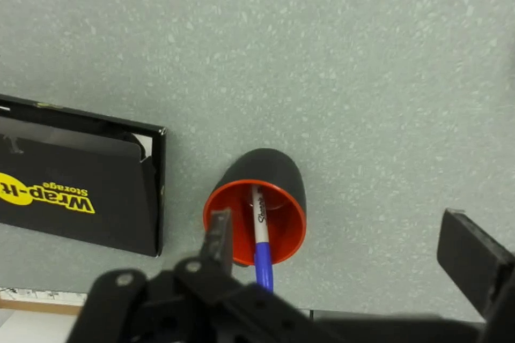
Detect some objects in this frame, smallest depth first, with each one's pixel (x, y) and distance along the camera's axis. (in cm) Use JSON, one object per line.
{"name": "black and red cup", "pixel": [281, 180], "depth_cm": 32.9}
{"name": "blue Sharpie marker", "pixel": [263, 265], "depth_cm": 33.2}

